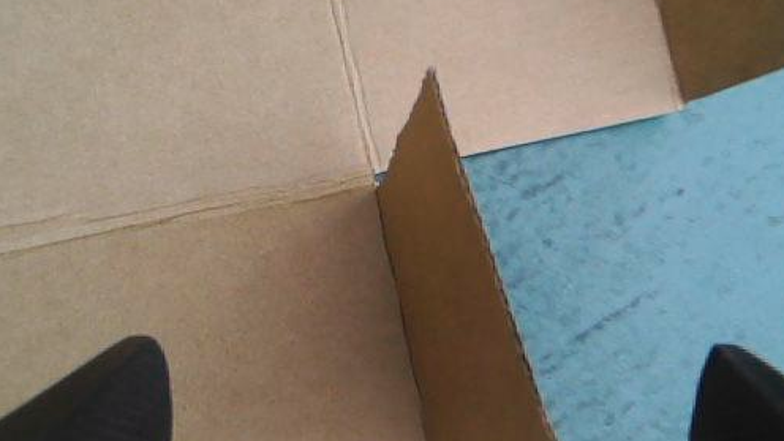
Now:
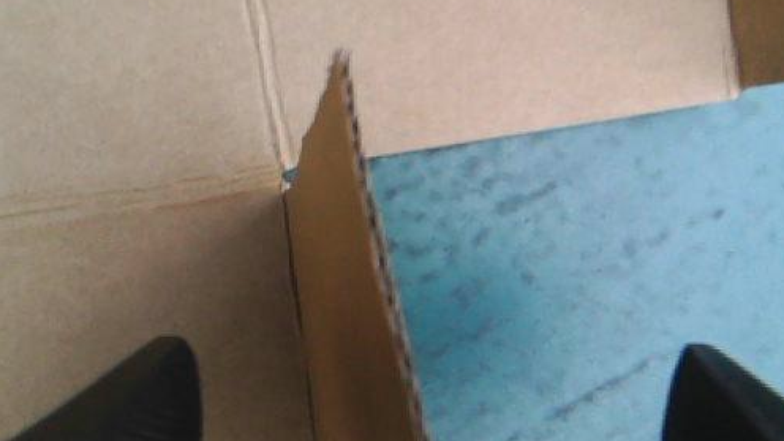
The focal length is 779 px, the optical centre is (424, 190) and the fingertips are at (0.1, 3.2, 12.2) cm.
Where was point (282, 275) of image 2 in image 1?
[377, 245]
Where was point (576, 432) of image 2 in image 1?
[591, 351]
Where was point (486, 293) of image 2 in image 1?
[519, 254]
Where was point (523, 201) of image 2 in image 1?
[540, 189]
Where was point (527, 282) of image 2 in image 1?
[547, 245]
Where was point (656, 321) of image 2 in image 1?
[643, 270]
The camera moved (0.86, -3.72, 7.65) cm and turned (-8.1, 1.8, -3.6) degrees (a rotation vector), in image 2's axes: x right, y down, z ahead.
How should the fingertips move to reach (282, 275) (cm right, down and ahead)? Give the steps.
In image 1: (377, 245)
Lens distortion: small
With the camera's turn undone = (377, 245) rotated by (8.1, -1.8, 3.6) degrees = (352, 131)
Shift in y = 131 - 275 = -144 px
Pixels from centre = 131 - 190 = -59 px
Depth = (focal length · move down - pixels from centre · move ahead) / shift = (779 · (-3.72) - (-59) · 7.65) / (-144) = (-2897.88 - (-451.35)) / (-144) = -2446.53 / (-144) = 17.0 cm
Right of the camera = (x - centre x) · depth / focal length = (282 - 424) · 17.0 / 779 = -3.1 cm
Down from the camera = (y - centre y) · depth / focal length = (275 - 190) · 17.0 / 779 = 1.9 cm
Offset = (right, down, depth) - fingertips = (-3.1, 1.9, 17.0) - (0.1, 3.2, 12.2) = (-3.2, -1.3, 4.8) cm
If I closed now, would that point be between the fingertips? no
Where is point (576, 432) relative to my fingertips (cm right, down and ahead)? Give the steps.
In image 1: (591, 351)
Lens distortion: small
With the camera's turn undone = (591, 351) rotated by (8.1, -1.8, 3.6) degrees = (556, 247)
Shift in y = 247 - 432 = -185 px
Pixels from centre = 247 - 190 = 57 px
Depth = (focal length · move down - pixels from centre · move ahead) / shift = (779 · (-3.72) - 57 · 7.65) / (-185) = (-2897.88 - 436.05) / (-185) = -3333.93 / (-185) = 18.0 cm
Right of the camera = (x - centre x) · depth / focal length = (576 - 424) · 18.0 / 779 = 3.5 cm
Down from the camera = (y - centre y) · depth / focal length = (432 - 190) · 18.0 / 779 = 5.6 cm
Offset = (right, down, depth) - fingertips = (3.5, 5.6, 18.0) - (0.1, 3.2, 12.2) = (3.4, 2.4, 5.8) cm
If I closed now, would that point be between the fingertips? no
